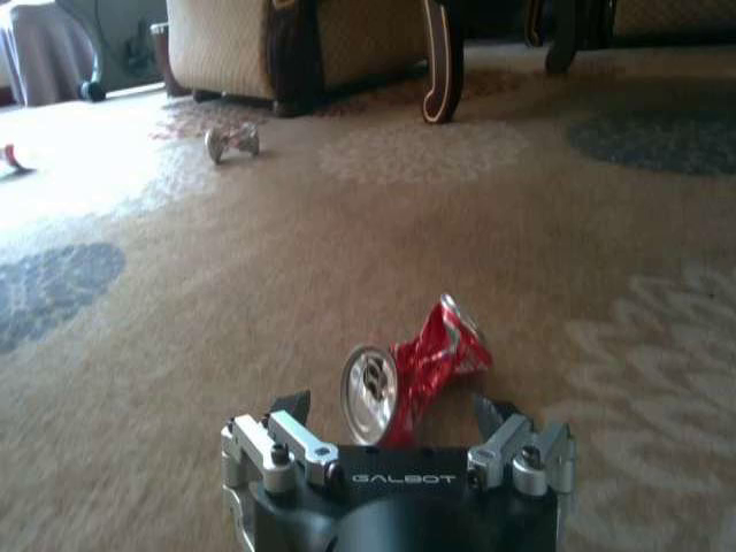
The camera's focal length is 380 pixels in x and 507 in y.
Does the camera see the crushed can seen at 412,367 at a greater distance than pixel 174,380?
No.
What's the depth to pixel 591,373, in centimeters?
~27.6 cm.
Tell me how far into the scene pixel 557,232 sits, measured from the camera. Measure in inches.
~17.4 in.
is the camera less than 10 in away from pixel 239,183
No.
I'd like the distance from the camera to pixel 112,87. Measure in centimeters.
~219.2 cm.
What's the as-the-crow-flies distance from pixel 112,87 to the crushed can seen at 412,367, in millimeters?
~2639 mm.
